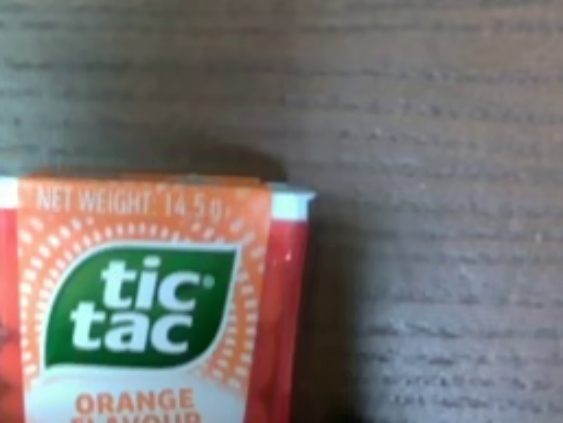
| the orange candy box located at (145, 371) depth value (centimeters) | 7.9 |
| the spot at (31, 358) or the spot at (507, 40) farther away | spot at (507, 40) |
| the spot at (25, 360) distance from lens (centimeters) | 7.7 |
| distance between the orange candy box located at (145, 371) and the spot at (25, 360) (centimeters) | 1.4 |
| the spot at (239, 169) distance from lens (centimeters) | 9.9 |
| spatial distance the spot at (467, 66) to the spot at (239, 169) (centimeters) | 3.4 |
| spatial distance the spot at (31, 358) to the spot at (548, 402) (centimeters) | 7.4 |
